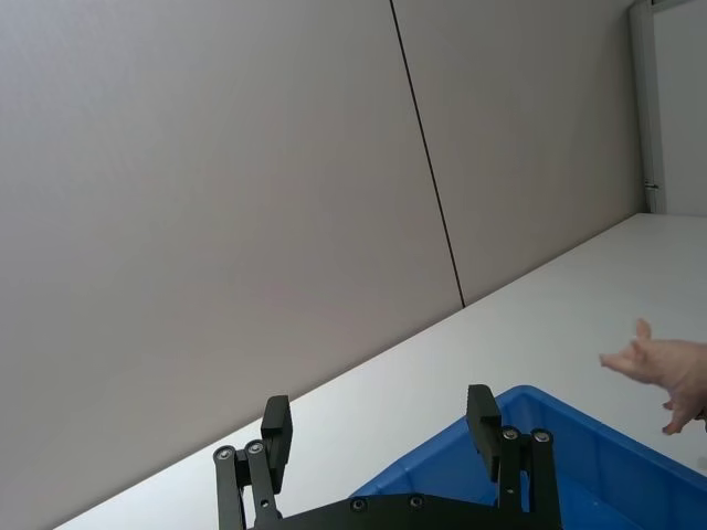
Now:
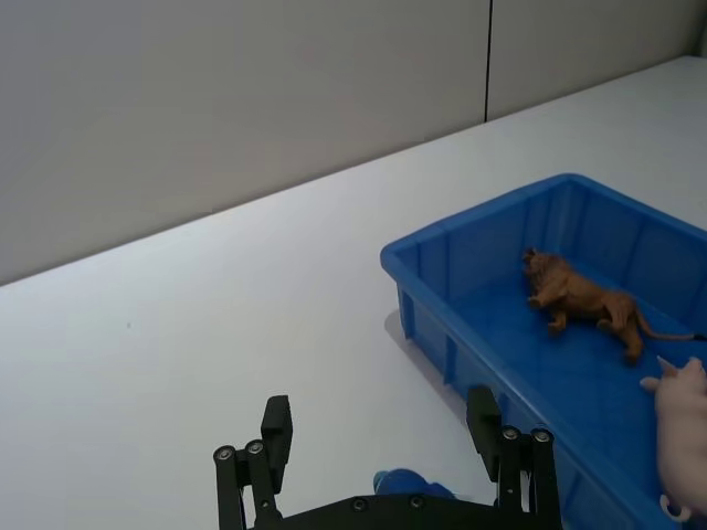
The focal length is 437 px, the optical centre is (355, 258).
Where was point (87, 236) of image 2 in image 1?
[88, 490]
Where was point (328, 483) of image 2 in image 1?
out of view
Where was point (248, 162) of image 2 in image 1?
[240, 390]
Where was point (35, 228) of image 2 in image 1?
[38, 492]
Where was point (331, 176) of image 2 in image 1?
[321, 387]
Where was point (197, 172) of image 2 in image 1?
[192, 408]
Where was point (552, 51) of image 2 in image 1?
[510, 235]
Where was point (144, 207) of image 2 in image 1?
[143, 450]
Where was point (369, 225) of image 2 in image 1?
[354, 445]
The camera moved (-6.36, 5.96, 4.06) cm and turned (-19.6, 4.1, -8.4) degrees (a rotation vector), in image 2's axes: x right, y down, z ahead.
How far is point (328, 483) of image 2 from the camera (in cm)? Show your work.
Match in image 1: out of view, so can't triangulate
Depth by eye ≈ 23.9 cm
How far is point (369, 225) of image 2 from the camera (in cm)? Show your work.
Match in image 1: (354, 445)
Lens distortion: small
Without the rotation = (354, 445) rotated by (19.6, -4.1, 8.4) degrees = (309, 282)
Shift in x = 309 − 369 = -60 px
Pixels from centre = 309 − 355 = -46 px
Depth = (focal length × move right − pixels from centre × move ahead) / shift = (437 × (-6.36) − (-46) × 4.06) / (-60) = (-2779.32 − (-186.76)) / (-60) = -2592.56 / (-60) = 43.2 cm
